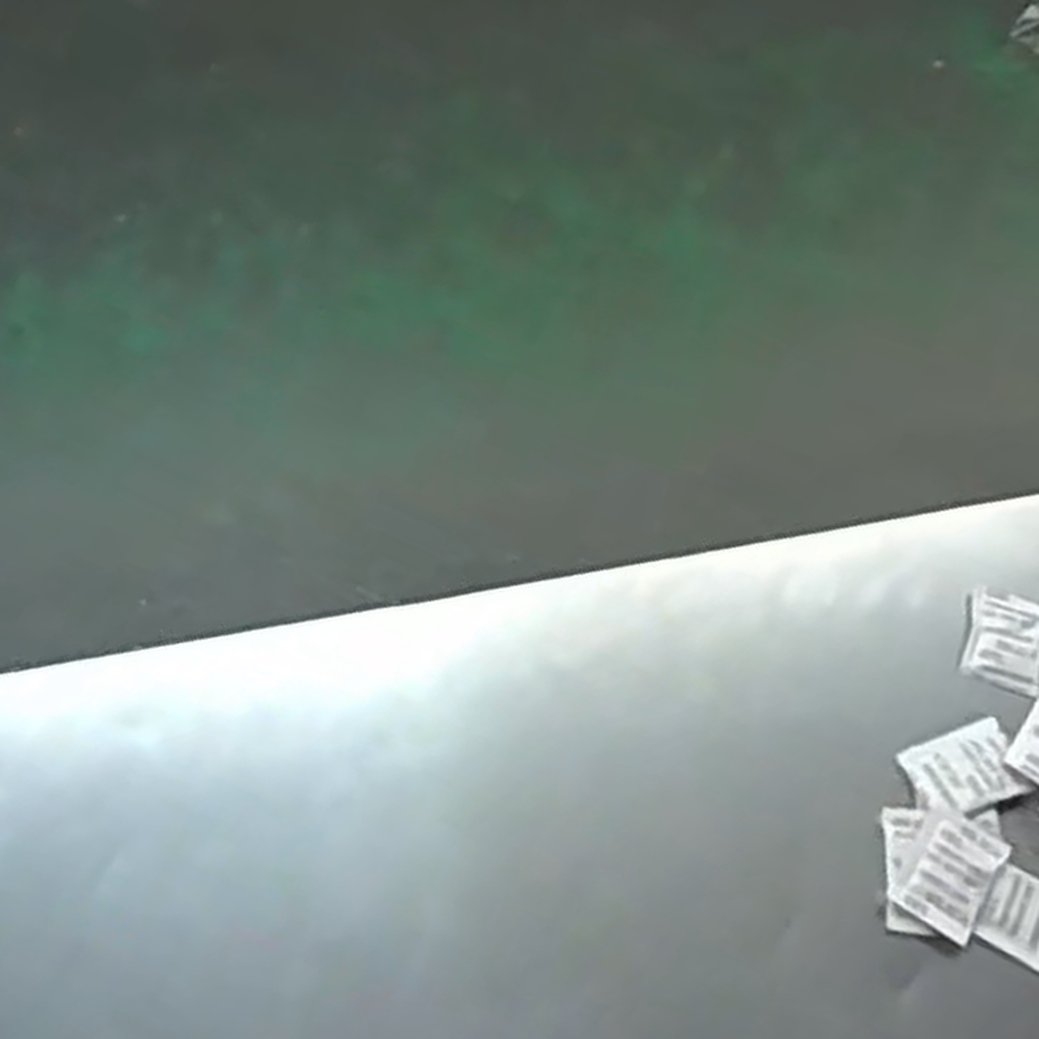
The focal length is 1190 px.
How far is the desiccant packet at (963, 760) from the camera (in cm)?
45.2
